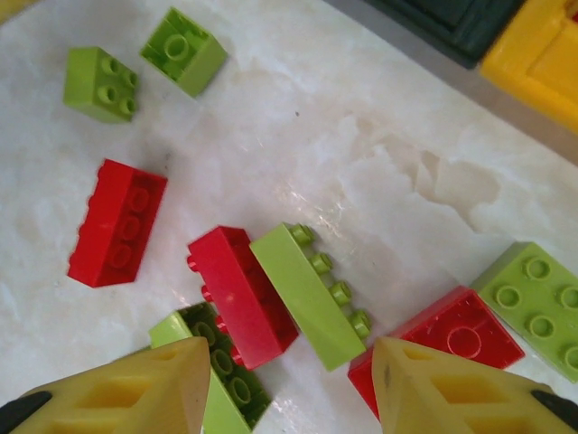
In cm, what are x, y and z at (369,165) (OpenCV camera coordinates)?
(4.1, -2.8, 17.9)

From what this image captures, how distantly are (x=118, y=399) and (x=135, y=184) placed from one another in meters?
0.130

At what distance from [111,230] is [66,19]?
16.0cm

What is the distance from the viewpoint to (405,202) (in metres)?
0.174

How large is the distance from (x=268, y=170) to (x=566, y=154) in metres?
0.141

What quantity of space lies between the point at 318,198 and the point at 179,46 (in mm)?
111

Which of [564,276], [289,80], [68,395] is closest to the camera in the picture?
[68,395]

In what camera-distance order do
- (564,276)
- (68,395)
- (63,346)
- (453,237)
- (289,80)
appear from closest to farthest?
(68,395) < (564,276) < (453,237) < (289,80) < (63,346)

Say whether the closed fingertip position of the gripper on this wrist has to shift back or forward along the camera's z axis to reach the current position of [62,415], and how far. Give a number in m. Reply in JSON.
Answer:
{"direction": "back", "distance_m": 0.036}

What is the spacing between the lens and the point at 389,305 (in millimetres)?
172

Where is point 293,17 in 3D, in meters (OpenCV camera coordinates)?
(0.003, -0.112, 0.195)

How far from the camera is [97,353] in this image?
0.208 meters

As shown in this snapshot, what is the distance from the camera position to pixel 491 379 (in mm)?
68

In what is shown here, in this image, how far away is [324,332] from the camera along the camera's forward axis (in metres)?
0.148

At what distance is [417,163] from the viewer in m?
0.174

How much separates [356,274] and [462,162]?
0.074 m

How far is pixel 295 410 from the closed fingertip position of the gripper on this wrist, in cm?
10.4

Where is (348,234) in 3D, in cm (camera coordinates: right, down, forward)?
(3.0, 0.7, 18.0)

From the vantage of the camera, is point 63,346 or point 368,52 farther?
point 63,346

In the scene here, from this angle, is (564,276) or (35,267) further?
(35,267)

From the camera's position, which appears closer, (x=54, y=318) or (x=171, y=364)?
(x=171, y=364)

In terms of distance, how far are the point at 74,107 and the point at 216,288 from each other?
0.128m

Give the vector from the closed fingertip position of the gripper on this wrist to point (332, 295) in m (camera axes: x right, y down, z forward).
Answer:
(0.018, -0.004, 0.057)

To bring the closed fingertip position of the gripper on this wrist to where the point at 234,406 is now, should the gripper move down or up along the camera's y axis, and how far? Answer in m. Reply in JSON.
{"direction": "down", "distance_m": 0.047}

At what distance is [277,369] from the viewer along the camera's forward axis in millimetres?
183

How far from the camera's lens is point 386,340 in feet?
0.282

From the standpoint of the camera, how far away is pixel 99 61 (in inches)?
7.37
